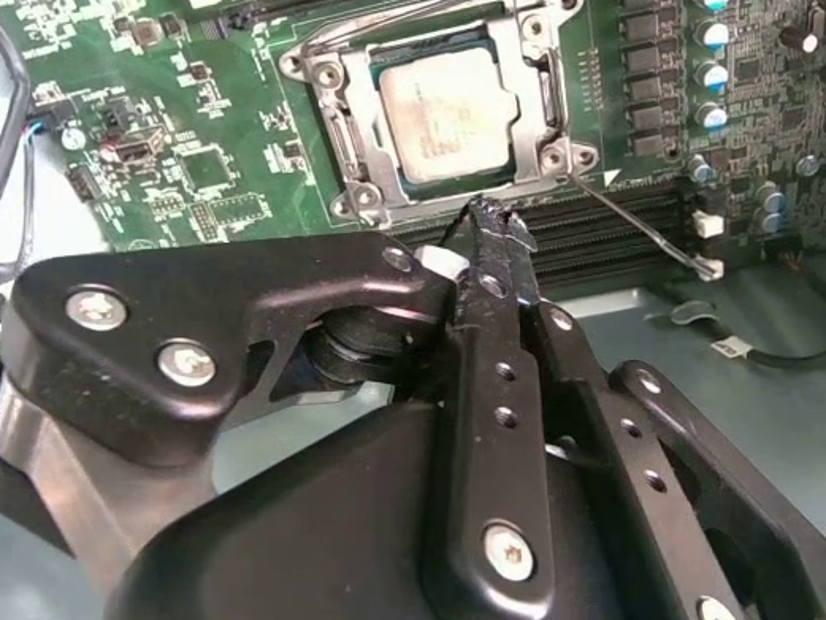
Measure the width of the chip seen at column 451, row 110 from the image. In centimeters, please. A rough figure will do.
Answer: Around 4 cm, I'd say.
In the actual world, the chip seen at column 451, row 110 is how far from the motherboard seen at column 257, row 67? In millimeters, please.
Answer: 68 mm
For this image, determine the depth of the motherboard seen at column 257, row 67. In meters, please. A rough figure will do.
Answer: 0.21 m from the camera.
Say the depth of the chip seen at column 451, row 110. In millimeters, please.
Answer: 215 mm from the camera.
